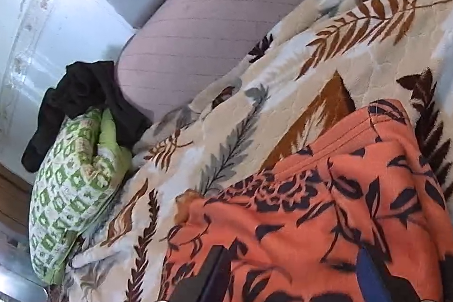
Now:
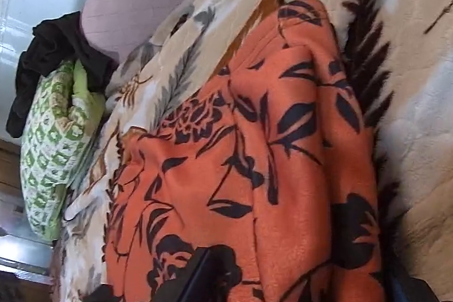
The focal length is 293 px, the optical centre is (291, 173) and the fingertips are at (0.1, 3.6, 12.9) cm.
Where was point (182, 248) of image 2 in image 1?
out of view
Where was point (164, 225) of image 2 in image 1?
[269, 285]
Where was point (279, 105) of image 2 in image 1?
[392, 189]
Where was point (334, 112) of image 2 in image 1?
[425, 194]
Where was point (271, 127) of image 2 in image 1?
[381, 205]
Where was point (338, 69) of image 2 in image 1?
[424, 162]
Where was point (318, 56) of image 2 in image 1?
[408, 150]
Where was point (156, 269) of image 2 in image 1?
out of view
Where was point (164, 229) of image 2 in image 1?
[270, 288]
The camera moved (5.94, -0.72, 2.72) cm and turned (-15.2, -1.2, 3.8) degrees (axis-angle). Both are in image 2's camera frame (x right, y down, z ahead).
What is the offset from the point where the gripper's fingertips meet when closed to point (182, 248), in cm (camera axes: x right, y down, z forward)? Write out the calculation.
Match in image 1: out of view, so can't triangulate
Estimated depth ≈ 12.3 cm
Right of the camera ≈ -4.9 cm
Down from the camera ≈ 3.4 cm
From the fingertips = (right, down, depth) - fingertips = (-4.9, 3.4, 12.3) - (0.1, 3.6, 12.9) = (-5.0, -0.2, -0.6) cm
Would closing now pinch that exact spot? no
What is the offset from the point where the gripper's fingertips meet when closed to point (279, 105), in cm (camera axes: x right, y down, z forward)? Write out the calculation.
Match in image 1: (392, 189)
Lens distortion: small
Corrected for the turn = (392, 189) rotated by (15.2, 1.2, -3.8) degrees = (400, 103)
Disparity in x = 400 - 279 = 121 px
Pixels from centre = 400 - 291 = 109 px
Depth = (focal length · move right - pixels from centre · move ahead) / disparity = (293 · 5.94 - 109 · 2.72) / 121 = (1740.42 - 296.48) / 121 = 1443.94 / 121 = 11.9 cm
Right of the camera = (x - centre x) · depth / focal length = (279 - 291) · 11.9 / 293 = -0.5 cm
Down from the camera = (y - centre y) · depth / focal length = (105 - 173) · 11.9 / 293 = -2.8 cm
From the fingertips = (right, down, depth) - fingertips = (-0.5, -2.8, 11.9) - (0.1, 3.6, 12.9) = (-0.6, -6.4, -1.0) cm
Would closing now pinch that exact spot? no
